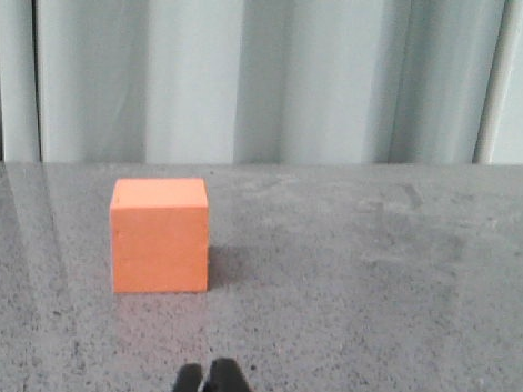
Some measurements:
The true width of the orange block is 6.0cm.
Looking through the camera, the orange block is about 33.4cm away.
